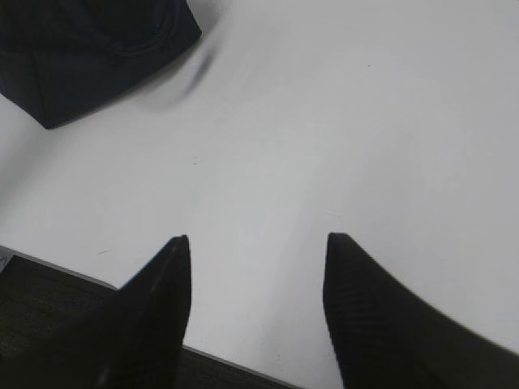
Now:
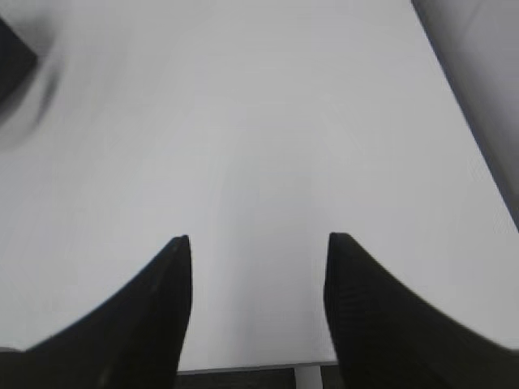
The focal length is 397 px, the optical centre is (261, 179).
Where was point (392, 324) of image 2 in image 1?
on the gripper
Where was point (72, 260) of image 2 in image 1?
[183, 227]
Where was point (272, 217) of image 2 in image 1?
[380, 250]
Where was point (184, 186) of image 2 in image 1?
[300, 190]
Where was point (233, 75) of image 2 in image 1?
[378, 92]
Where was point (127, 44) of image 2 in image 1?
[283, 39]
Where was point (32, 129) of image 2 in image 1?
[180, 97]
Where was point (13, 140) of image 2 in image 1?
[163, 104]
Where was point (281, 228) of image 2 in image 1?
[388, 264]
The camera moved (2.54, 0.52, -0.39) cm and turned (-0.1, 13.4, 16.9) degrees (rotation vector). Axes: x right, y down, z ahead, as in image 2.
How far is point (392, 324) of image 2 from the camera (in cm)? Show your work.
Same point in image 1: it moves with the camera, so can't triangulate
Depth ≈ 7.4 cm
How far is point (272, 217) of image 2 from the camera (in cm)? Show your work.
Same point in image 1: (380, 250)
Lens distortion: small
With the camera's turn undone = (380, 250) rotated by (0.1, -13.4, -16.9) degrees = (299, 223)
Shift in x = 299 - 272 = 27 px
Pixels from centre = 299 - 261 = 38 px
Depth = (focal length * move right - pixels from centre * move ahead) / shift = (397 * 2.54 - 38 * (-0.39)) / 27 = (1008.38 - (-14.82)) / 27 = 1023.2 / 27 = 37.9 cm
